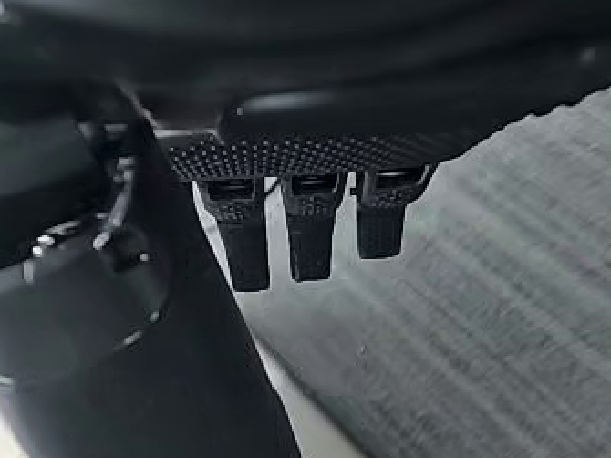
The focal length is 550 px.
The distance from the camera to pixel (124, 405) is six centimetres.
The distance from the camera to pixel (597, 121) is sixty-two centimetres.
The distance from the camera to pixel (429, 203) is sixty-seven centimetres.
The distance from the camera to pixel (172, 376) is six centimetres.
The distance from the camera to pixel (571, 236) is sixty centimetres.
